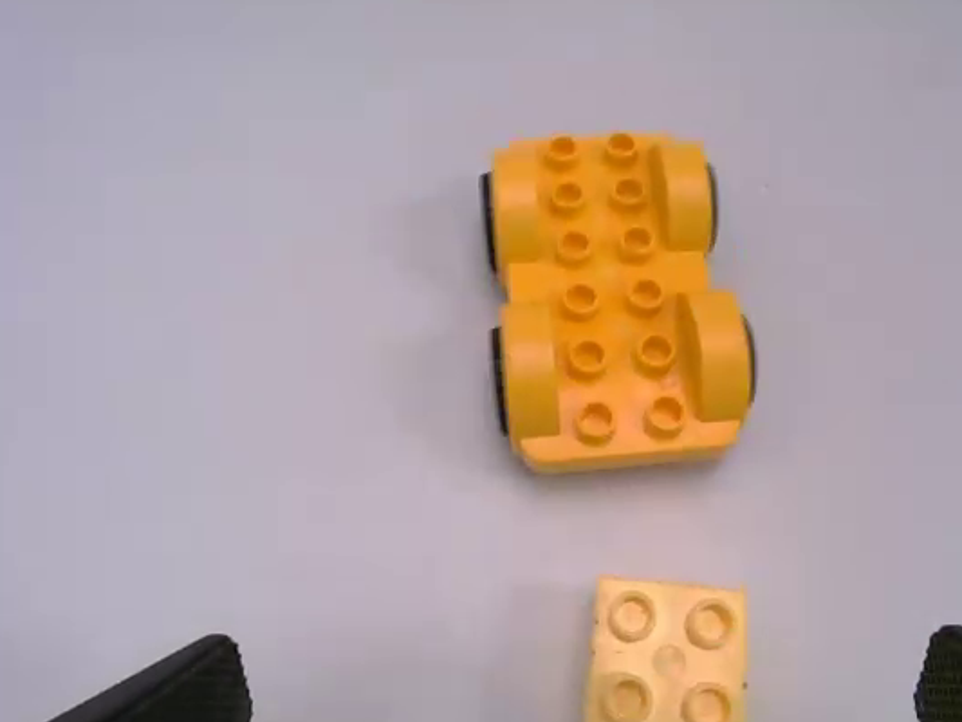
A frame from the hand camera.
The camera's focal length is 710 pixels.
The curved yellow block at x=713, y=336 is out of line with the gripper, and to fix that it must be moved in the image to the left.
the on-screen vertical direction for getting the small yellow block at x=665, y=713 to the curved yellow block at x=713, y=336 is up
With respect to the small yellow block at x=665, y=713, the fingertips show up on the left side of the frame.
